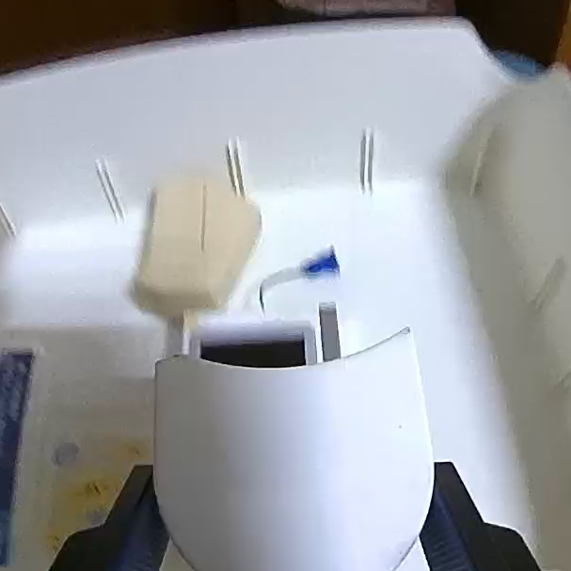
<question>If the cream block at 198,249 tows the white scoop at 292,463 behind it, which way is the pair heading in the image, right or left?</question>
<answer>left</answer>
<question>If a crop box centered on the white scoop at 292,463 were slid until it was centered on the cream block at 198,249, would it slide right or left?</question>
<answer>left</answer>
